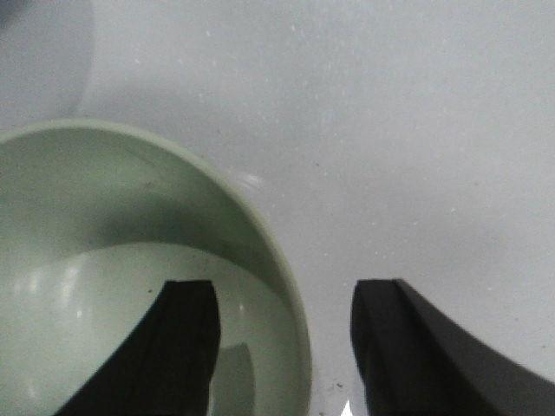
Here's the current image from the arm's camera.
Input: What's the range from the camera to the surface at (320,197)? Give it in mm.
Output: 168 mm
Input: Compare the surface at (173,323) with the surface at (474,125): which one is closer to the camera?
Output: The surface at (173,323)
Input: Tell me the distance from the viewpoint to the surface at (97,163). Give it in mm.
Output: 145 mm
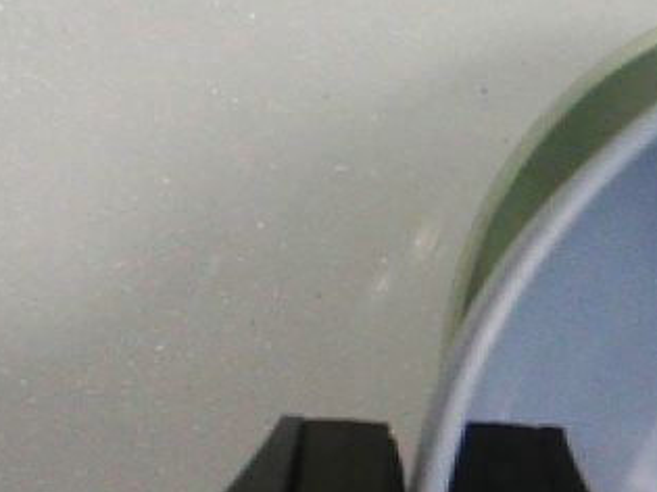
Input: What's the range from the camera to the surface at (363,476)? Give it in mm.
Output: 104 mm
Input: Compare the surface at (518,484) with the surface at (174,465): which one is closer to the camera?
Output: The surface at (518,484)
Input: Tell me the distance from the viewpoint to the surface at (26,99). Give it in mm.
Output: 232 mm
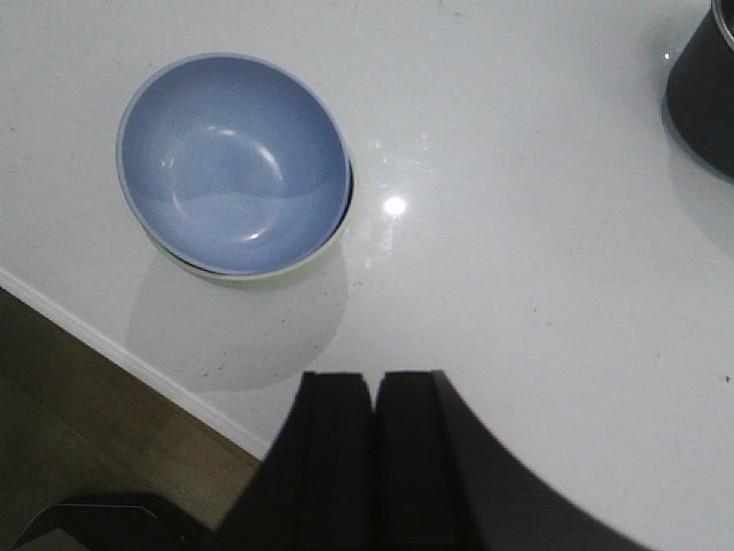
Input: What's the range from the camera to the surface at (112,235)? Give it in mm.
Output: 393 mm
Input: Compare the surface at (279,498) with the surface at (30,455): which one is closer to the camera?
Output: The surface at (279,498)
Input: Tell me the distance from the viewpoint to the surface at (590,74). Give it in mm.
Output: 480 mm
